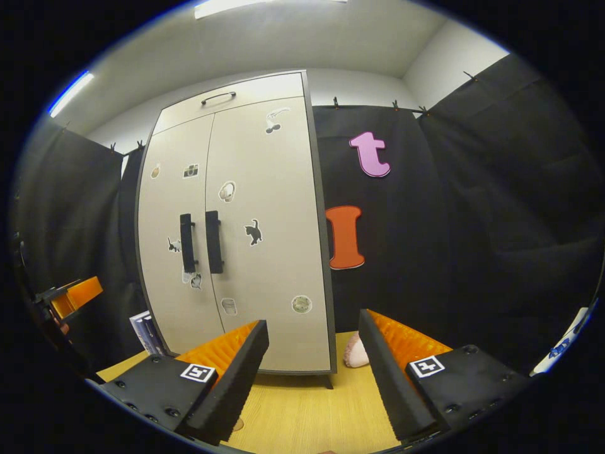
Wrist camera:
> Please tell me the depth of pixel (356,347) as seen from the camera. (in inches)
23 inches
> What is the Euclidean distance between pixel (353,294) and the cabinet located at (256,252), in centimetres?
67 centimetres
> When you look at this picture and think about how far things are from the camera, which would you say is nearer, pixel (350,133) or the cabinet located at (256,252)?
the cabinet located at (256,252)
